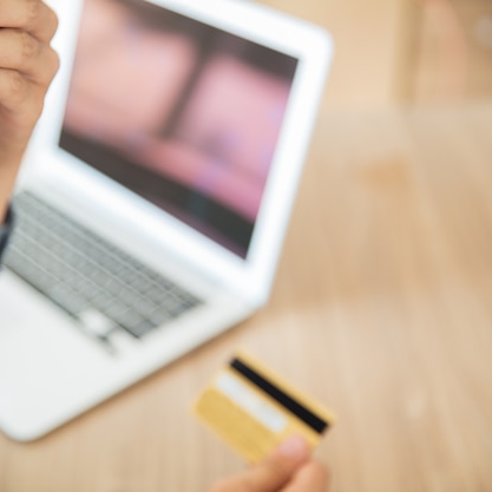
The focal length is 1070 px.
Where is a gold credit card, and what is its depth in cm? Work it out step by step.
Pixel: (258, 410)
Edges: (199, 394), (327, 427)
Span in pixels = sqrt((327 - 199)^2 + (427 - 394)^2) = 132 px
Actual span: about 8.0 cm
Distance from the camera = focal length * actual span / span in pixels = 1070 * 8.0 / 132 = 64.8 cm
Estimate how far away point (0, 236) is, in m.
0.651
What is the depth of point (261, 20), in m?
0.708
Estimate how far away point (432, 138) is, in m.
0.916
